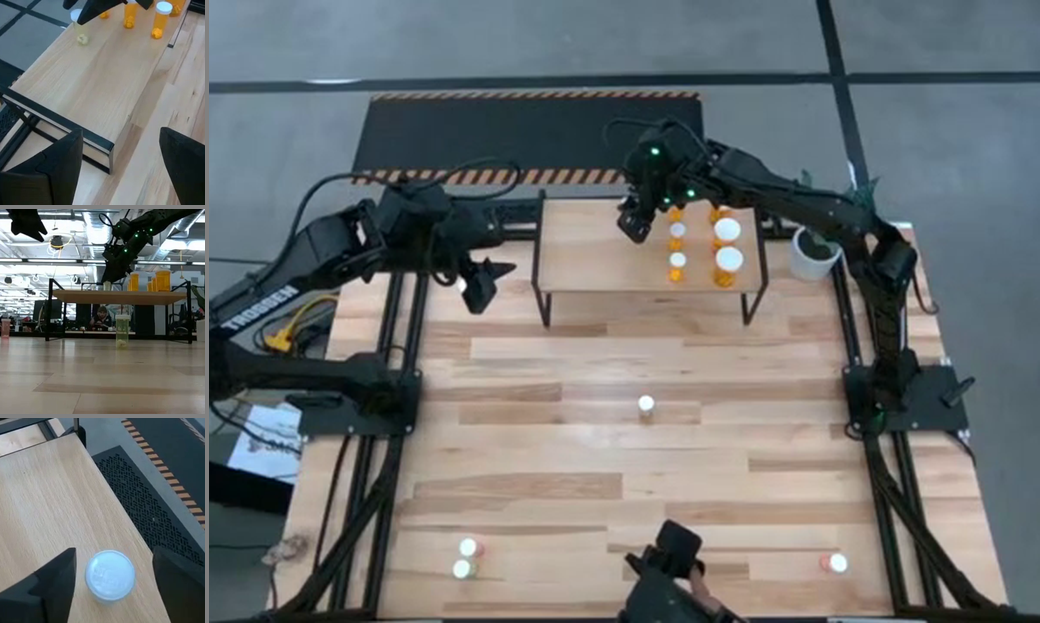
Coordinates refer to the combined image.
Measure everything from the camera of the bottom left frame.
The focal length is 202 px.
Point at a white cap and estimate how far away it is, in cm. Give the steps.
Position in the image: (110, 576)
Endpoints: (94, 554), (125, 595)
Span in pixels = sqrt((125 - 94)**2 + (595 - 554)**2) = 51 px
Physical span ~ 2.6 cm
Depth = focal length * physical span / span in pixels = 202 * 2.6 / 51 = 10.3 cm
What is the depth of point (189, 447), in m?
1.61
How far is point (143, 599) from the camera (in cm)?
15.6
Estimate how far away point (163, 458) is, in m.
1.53
